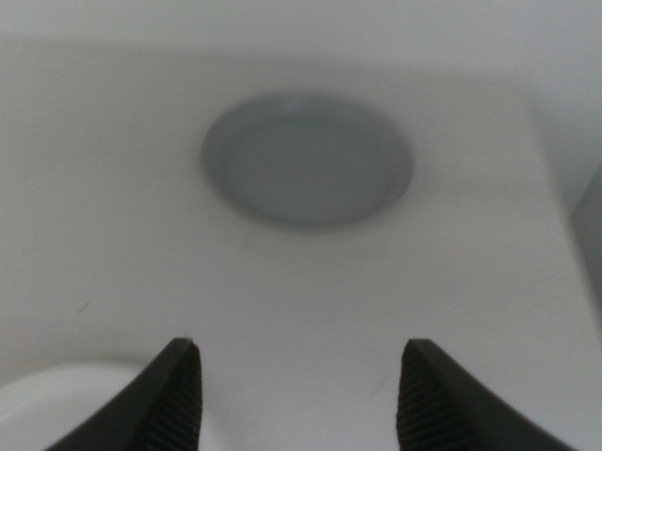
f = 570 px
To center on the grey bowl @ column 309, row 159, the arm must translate right.
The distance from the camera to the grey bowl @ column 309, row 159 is 0.50 m.
